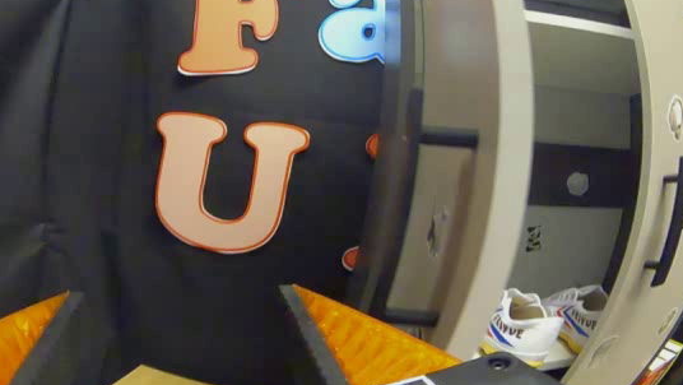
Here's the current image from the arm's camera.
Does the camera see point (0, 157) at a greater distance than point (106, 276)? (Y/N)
N
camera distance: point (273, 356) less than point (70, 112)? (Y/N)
N
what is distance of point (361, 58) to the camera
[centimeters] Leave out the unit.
82.8
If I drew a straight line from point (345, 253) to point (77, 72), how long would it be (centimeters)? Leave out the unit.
75.1
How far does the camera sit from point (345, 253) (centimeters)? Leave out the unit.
84.5
